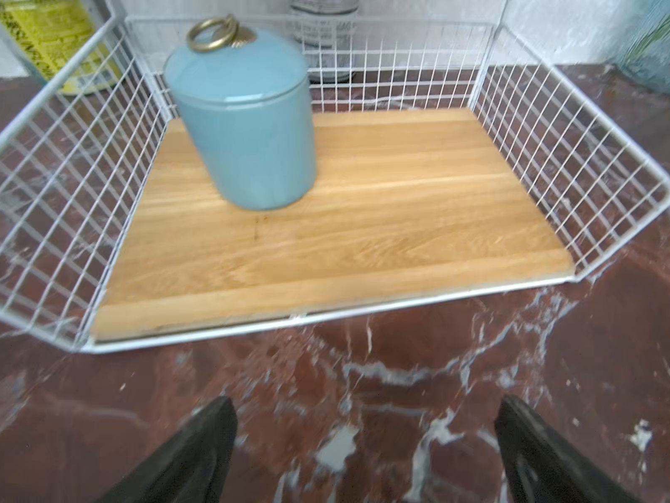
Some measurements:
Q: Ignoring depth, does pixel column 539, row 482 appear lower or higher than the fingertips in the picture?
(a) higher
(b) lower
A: b
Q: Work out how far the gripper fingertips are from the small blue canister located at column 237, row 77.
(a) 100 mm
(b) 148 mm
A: b
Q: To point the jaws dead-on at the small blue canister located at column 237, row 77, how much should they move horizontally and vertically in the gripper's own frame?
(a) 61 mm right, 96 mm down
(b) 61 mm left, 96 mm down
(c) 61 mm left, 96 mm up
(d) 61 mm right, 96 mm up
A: c
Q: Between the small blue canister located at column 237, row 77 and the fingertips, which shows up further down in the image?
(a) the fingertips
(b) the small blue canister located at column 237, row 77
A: a
